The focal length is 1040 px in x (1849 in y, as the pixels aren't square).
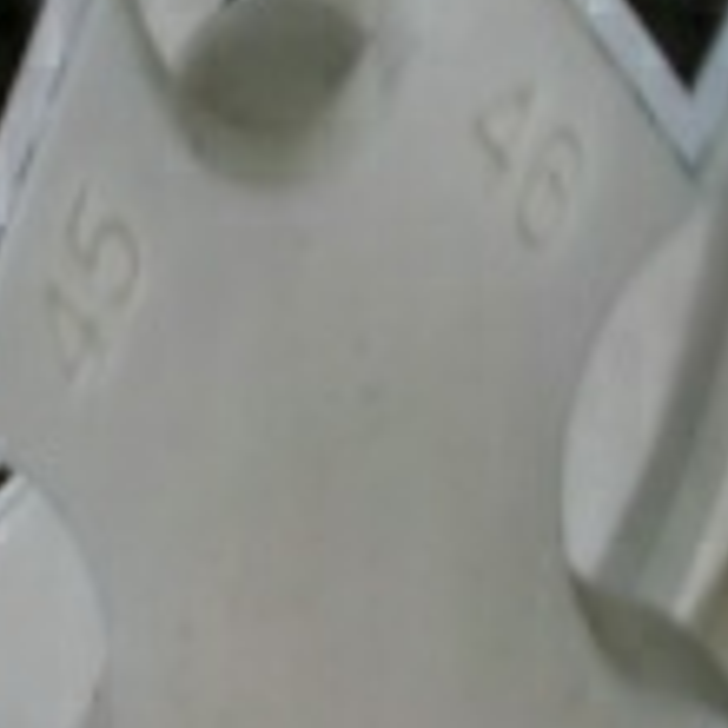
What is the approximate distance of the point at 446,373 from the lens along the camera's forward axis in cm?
8.9

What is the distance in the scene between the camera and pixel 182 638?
8.9cm

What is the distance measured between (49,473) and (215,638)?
16 millimetres

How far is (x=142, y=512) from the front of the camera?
0.087 metres

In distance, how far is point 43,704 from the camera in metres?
0.205

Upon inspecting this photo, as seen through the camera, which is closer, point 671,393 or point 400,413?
point 400,413

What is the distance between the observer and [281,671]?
91mm

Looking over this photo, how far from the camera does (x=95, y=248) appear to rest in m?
0.082

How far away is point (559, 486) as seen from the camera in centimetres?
9.2

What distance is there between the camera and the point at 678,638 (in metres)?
0.105

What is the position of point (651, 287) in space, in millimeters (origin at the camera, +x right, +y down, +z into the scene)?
(54, -8, 207)

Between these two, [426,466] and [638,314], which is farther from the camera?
[638,314]

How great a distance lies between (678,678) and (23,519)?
135 mm

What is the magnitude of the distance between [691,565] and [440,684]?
0.411 feet

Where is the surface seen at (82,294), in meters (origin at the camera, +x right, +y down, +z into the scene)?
(-0.023, -0.003, 0.082)

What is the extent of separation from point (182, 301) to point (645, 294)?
140 mm

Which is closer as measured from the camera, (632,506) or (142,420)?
(142,420)

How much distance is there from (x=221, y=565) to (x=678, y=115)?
0.139 feet

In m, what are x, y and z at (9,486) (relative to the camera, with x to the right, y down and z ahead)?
(-0.068, 0.013, 0.196)

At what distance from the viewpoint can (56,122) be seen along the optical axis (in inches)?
3.12
